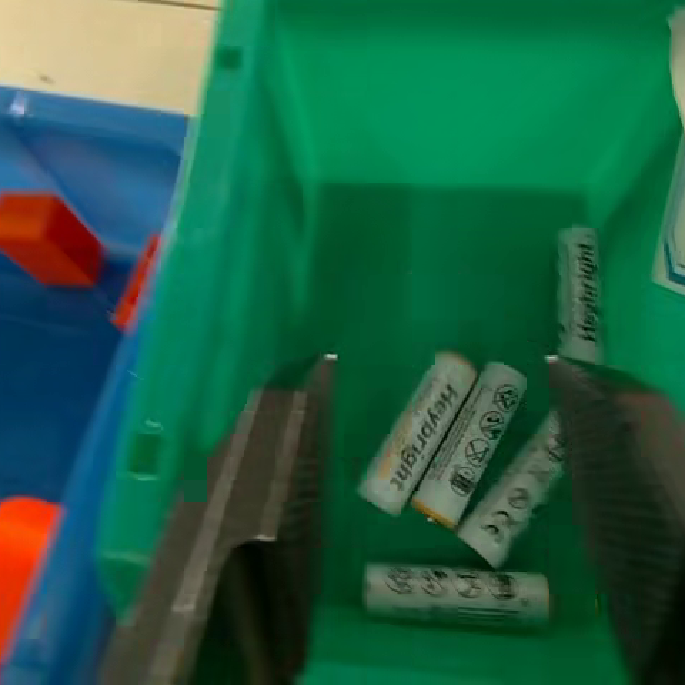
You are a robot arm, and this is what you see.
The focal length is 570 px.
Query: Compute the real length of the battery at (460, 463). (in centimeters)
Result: 5.3 cm
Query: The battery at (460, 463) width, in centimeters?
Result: 1.4 cm
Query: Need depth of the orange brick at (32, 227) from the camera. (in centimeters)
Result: 18.1 cm
